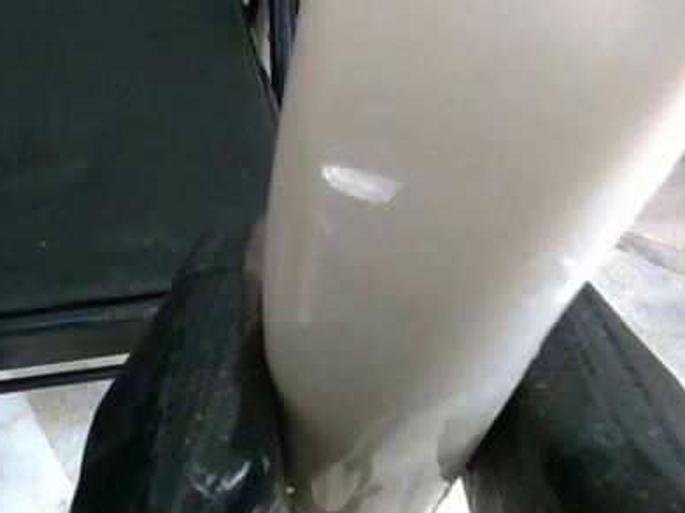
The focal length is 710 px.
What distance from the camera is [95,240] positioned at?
41.8 centimetres

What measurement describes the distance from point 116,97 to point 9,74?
0.085 metres

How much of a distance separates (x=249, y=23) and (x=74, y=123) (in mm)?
198

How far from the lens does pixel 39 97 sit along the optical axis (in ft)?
1.611

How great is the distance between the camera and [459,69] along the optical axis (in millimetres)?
65

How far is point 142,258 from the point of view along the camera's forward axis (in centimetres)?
41.5

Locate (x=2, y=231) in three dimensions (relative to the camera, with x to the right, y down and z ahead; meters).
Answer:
(-0.207, -0.015, 0.412)

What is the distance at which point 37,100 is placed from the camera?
488mm

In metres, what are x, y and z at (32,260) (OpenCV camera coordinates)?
(-0.184, 0.002, 0.402)

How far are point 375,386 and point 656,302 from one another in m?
1.024

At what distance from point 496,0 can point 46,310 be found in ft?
1.229

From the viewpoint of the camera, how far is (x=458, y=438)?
6.6 cm

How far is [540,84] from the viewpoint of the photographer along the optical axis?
0.211 feet

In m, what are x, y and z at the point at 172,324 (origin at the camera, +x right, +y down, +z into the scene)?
(-0.015, 0.006, 0.062)

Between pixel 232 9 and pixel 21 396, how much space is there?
1.629ft

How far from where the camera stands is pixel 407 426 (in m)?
0.063

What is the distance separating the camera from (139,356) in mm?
62

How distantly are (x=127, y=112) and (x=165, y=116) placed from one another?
2.8 cm
